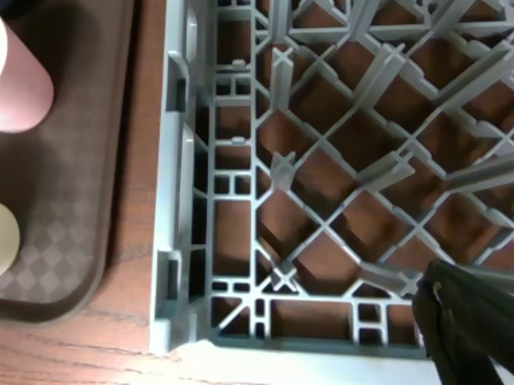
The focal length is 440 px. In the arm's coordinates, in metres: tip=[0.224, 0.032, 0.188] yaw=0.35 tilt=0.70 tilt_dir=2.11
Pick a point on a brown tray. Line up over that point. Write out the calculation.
Brown tray: at (43, 169)
Where the gripper would land: (244, 270)
Error right in the picture: about -0.146 m
Error up in the picture: about 0.069 m
Picture right, in the arm's axes = (cos(yaw), sin(yaw)) = (cos(0.35), sin(0.35)) = (0.939, 0.343)
Picture up, in the arm's axes = (-sin(yaw), cos(yaw)) = (-0.343, 0.939)
Move = error right * picture right + error up * picture up = -0.146 * (0.939, 0.343) + 0.069 * (-0.343, 0.939) = (-0.161, 0.015) m
Target = tip + move = (0.224, 0.032) + (-0.161, 0.015) = (0.063, 0.047) m
Distance to move = sqrt((-0.161)^2 + 0.015^2) = 0.162 m
Lined up to begin with (within 0.02 m)? 0.162 >= 0.02, so no
